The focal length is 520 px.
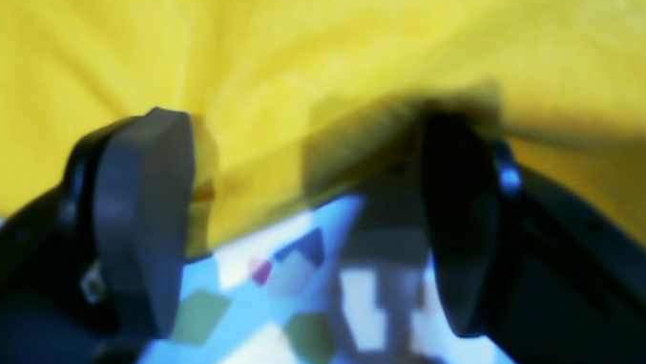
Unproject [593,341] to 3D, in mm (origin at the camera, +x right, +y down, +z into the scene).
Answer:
(35, 20, 70)

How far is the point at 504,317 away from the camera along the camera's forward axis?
0.088m

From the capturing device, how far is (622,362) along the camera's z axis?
65mm

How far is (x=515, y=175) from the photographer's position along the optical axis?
8.4 cm

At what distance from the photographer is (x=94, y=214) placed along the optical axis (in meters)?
0.079

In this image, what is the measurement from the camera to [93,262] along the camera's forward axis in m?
0.083

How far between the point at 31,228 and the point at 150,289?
0.021 meters

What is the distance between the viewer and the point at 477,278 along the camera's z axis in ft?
0.293

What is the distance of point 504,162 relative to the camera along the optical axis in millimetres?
85

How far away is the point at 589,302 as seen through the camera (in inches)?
2.75

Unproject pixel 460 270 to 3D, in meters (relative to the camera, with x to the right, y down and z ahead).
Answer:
(0.024, 0.016, 0.096)

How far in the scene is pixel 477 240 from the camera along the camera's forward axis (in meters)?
0.090

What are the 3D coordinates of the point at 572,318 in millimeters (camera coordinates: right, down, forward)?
(34, 18, 73)

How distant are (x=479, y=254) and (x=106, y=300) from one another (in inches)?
2.45
